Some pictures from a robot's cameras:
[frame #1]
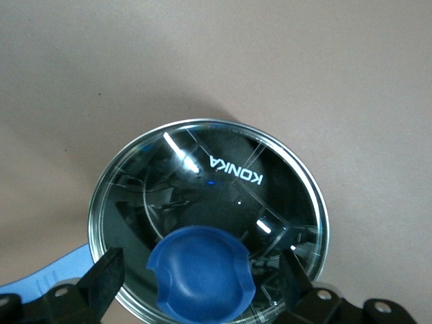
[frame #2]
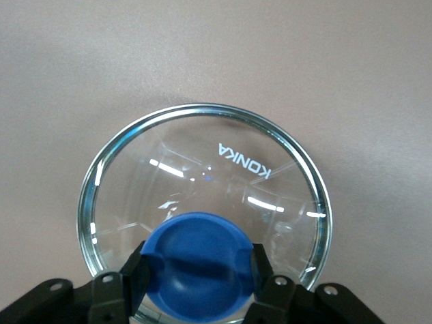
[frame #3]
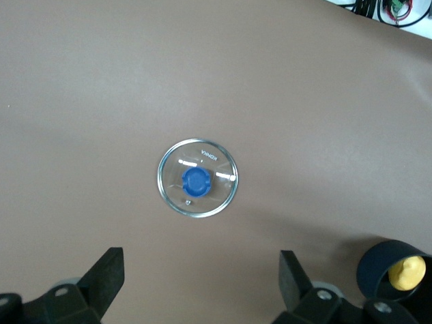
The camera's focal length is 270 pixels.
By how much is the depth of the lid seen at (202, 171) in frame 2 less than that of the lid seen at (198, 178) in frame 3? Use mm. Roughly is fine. 317 millimetres.
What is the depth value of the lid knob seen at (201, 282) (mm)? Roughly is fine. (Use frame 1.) 140 millimetres.
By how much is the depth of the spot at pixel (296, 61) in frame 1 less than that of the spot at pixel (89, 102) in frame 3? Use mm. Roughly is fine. 318 millimetres.
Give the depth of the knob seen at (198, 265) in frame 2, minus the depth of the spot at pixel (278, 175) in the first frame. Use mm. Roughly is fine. -63 millimetres.
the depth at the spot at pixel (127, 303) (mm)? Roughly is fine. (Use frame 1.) 199 millimetres.
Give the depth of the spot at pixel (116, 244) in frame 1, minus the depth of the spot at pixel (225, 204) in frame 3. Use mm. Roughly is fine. -374 millimetres.
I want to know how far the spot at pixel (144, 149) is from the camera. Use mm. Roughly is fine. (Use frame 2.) 204 millimetres.
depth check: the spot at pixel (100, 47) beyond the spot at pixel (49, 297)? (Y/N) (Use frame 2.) Y.
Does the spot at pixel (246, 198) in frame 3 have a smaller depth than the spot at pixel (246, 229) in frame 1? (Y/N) N.
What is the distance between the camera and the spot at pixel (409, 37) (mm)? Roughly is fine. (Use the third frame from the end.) 234 millimetres.
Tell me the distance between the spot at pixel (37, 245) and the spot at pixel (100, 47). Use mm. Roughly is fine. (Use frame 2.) 194 millimetres.
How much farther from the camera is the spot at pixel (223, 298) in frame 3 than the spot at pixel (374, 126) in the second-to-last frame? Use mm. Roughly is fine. 391 millimetres.
